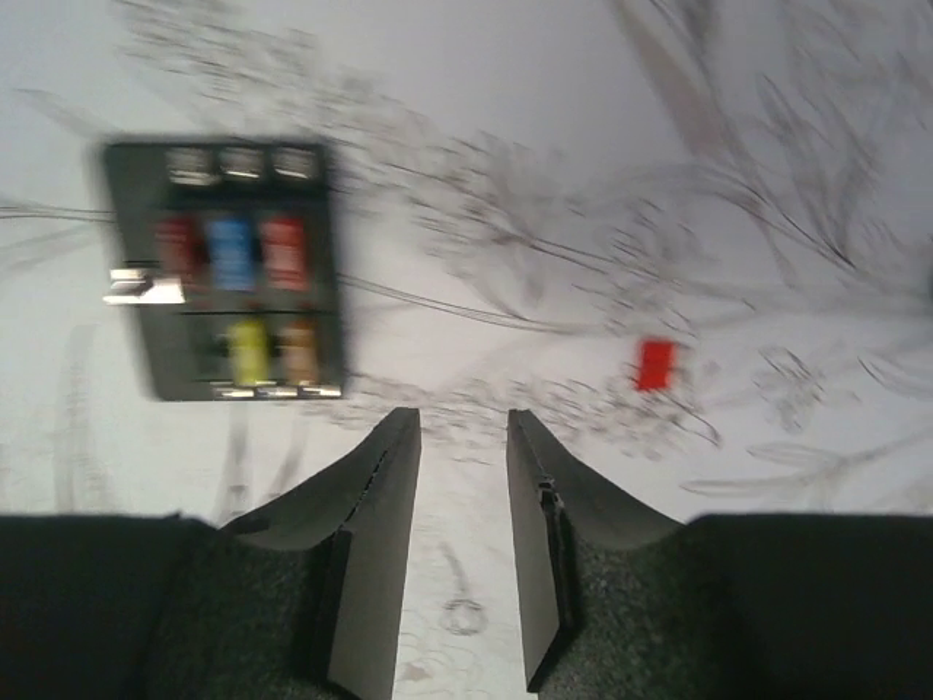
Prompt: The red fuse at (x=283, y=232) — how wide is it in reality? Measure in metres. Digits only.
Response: 0.012

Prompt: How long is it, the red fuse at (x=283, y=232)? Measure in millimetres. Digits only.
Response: 20

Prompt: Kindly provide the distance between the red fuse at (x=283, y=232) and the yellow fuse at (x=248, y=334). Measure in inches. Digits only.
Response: 1.3

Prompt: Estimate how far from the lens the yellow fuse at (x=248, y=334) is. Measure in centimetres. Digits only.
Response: 16.6

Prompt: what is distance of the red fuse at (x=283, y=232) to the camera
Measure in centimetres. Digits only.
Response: 15.7

